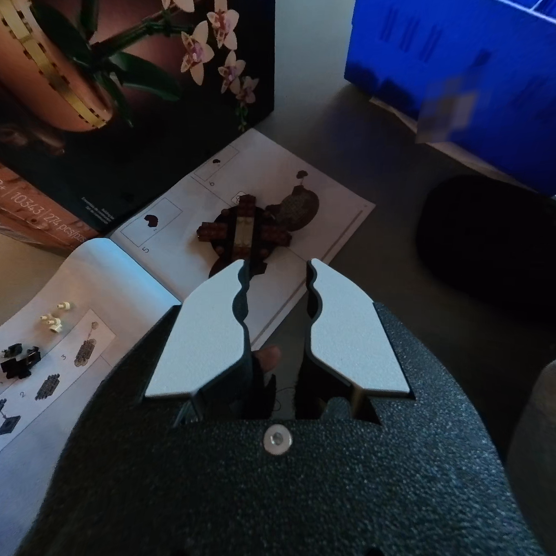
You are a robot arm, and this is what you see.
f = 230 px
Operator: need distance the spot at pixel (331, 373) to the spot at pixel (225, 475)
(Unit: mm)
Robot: 35 mm
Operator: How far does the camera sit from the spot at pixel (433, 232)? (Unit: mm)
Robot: 222 mm
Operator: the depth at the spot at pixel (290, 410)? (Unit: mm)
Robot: 178 mm
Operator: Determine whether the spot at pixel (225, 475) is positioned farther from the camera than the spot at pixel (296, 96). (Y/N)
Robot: N
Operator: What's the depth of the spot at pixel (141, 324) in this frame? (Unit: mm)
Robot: 191 mm
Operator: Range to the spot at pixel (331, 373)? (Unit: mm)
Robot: 67 mm
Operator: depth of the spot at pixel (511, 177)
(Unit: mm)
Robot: 247 mm
